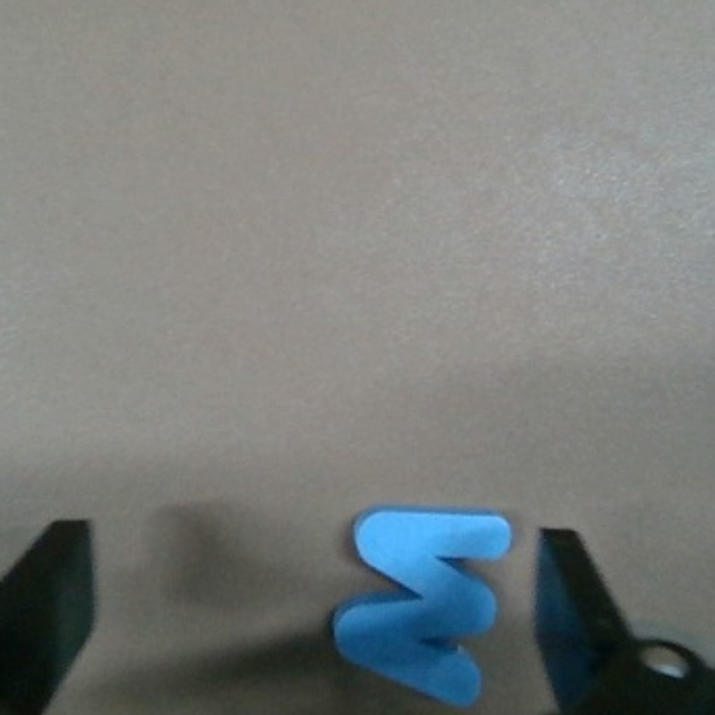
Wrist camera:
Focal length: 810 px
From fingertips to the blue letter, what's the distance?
Roughly 2.2 cm.

